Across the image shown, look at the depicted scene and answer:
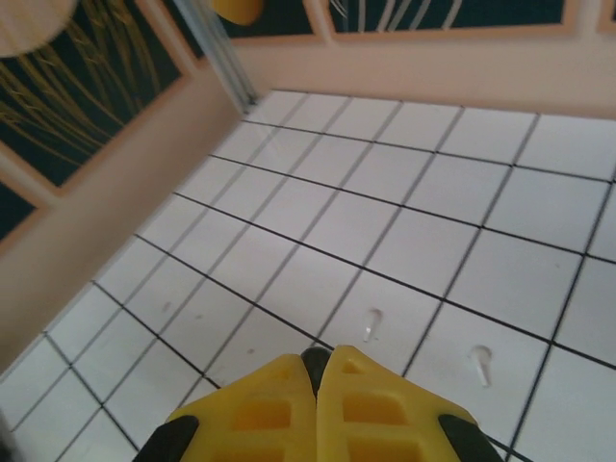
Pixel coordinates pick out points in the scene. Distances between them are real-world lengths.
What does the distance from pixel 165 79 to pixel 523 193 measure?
2.063ft

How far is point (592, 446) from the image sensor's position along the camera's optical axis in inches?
11.13

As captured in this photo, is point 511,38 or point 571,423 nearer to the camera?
point 571,423

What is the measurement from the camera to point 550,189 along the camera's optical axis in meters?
0.42

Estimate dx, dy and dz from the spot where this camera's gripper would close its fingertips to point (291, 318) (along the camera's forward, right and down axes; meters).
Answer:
(0.350, -0.021, 0.062)

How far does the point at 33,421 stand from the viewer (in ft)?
1.59

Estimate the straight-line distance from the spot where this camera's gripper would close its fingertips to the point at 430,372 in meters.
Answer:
0.30

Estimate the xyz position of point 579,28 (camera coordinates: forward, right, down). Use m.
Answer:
(0.408, 0.295, -0.224)

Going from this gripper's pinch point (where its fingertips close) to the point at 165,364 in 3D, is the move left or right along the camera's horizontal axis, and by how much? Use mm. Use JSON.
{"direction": "left", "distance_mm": 179}

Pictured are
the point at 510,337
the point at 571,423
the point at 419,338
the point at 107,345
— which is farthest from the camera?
the point at 107,345

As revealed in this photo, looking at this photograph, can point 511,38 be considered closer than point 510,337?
No

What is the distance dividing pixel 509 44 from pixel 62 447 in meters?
0.73

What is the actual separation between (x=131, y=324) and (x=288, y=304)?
0.780ft

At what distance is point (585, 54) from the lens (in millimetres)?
423

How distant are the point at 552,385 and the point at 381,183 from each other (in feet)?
1.00

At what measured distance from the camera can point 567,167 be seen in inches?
17.00

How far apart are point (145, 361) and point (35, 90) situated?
0.43m

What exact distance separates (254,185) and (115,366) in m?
0.33

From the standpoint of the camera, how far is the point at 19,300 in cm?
61.0

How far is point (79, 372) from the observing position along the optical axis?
508mm

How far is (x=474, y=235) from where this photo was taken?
42.3 cm

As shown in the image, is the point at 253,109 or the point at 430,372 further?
the point at 253,109

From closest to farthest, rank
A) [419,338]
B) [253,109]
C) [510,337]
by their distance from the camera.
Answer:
[510,337]
[419,338]
[253,109]

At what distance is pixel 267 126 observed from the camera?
713 mm

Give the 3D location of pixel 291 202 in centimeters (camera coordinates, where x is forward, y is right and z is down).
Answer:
(56.3, -2.4, -4.8)

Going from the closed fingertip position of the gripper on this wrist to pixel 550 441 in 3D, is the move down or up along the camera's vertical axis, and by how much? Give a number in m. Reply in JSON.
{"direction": "down", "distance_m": 0.126}

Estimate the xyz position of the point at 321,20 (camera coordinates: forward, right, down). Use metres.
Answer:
(0.589, 0.022, -0.335)
